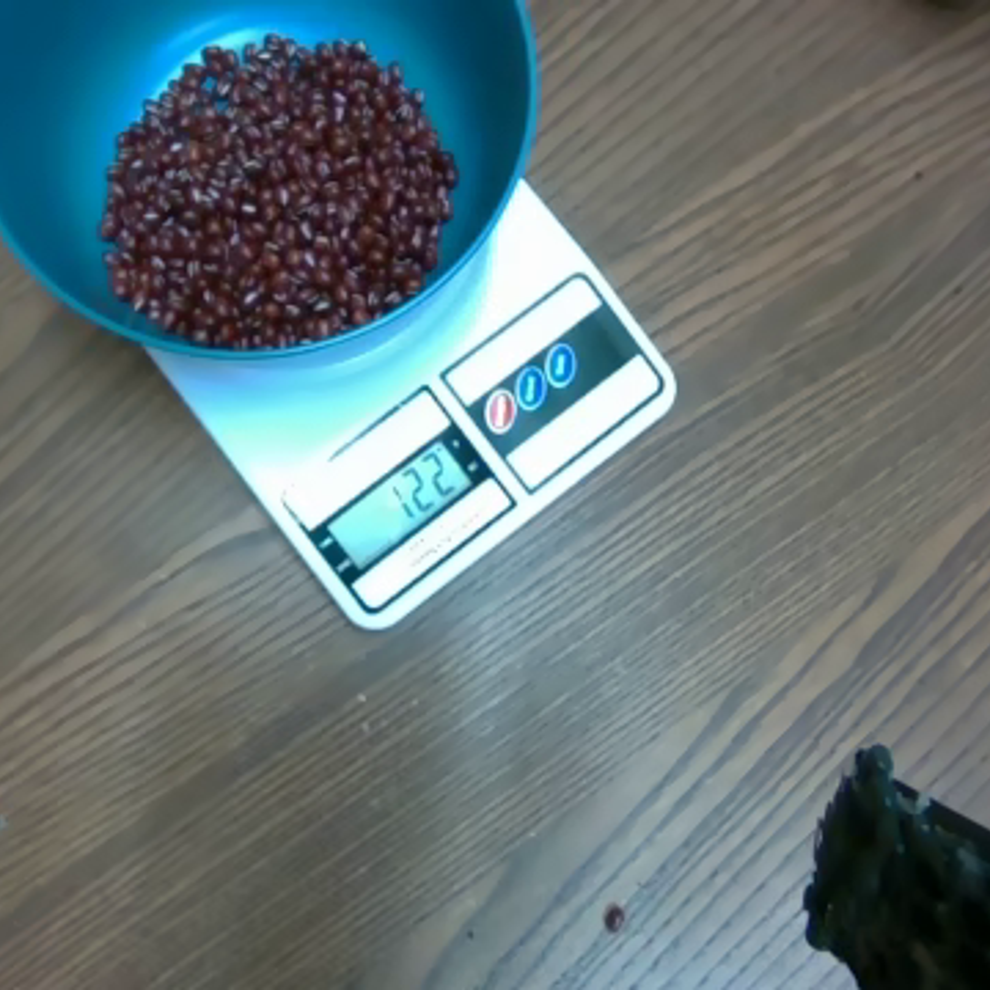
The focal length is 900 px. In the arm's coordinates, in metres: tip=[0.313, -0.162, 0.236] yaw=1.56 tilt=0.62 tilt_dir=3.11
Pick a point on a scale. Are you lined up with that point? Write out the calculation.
Scale: pixel (589, 372)
Where the gripper would land, going straight down: (397, 691)
Error right in the picture: about 0.071 m
Error up in the picture: about 0.119 m
Picture right, in the arm's axes = (cos(yaw), sin(yaw)) = (cos(1.56), sin(1.56)) = (0.011, 1.000)
Picture up, in the arm's axes = (-sin(yaw), cos(yaw)) = (-1.000, 0.011)
Move = error right * picture right + error up * picture up = 0.071 * (0.011, 1.000) + 0.119 * (-1.000, 0.011) = (-0.118, 0.072) m
Target = tip + move = (0.313, -0.162) + (-0.118, 0.072) = (0.195, -0.090) m
Length of the move = sqrt((-0.118)^2 + 0.072^2) = 0.138 m
Lined up (within 0.02 m)? 0.138 >= 0.02, so no
